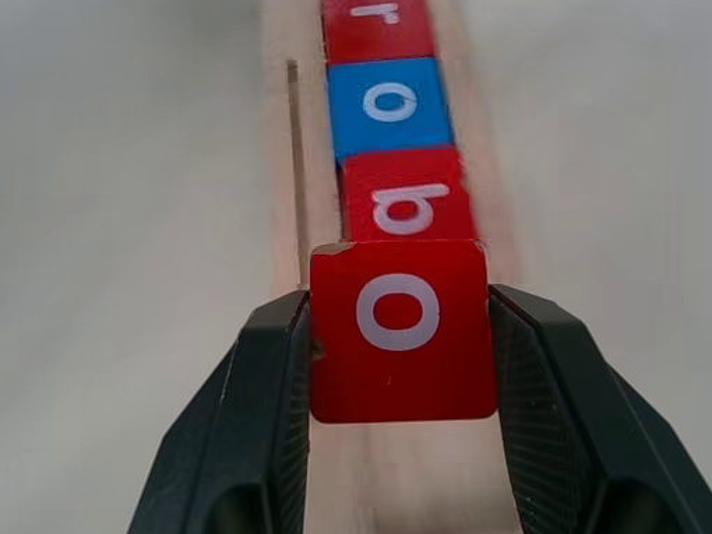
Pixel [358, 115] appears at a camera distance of one hundred forty-five millimetres.
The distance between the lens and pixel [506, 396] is eighty-eight millimetres.
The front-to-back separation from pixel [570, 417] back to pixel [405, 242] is thirty-three millimetres.
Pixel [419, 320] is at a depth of ninety-three millimetres.
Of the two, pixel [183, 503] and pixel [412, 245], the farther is pixel [412, 245].
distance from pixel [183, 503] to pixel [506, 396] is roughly fifty-two millimetres
